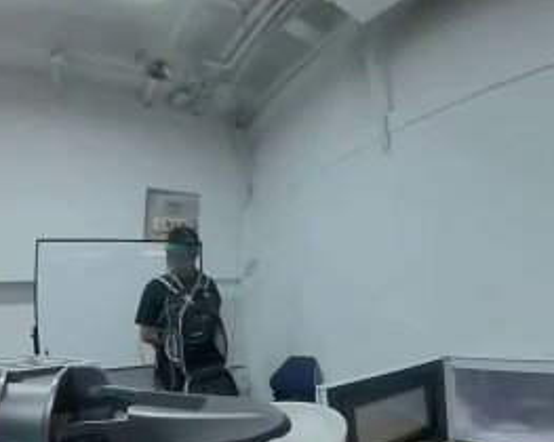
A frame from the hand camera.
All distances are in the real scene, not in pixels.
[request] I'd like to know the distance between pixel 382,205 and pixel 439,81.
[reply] about 72 centimetres
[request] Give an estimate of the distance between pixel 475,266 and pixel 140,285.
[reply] about 229 centimetres
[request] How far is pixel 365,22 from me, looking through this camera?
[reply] about 176 centimetres
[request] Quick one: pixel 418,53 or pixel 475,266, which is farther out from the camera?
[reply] pixel 418,53
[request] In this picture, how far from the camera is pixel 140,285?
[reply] about 247 centimetres
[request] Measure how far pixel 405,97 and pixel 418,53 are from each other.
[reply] about 28 centimetres
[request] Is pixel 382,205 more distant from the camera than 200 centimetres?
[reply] no
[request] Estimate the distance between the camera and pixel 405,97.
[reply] about 163 centimetres
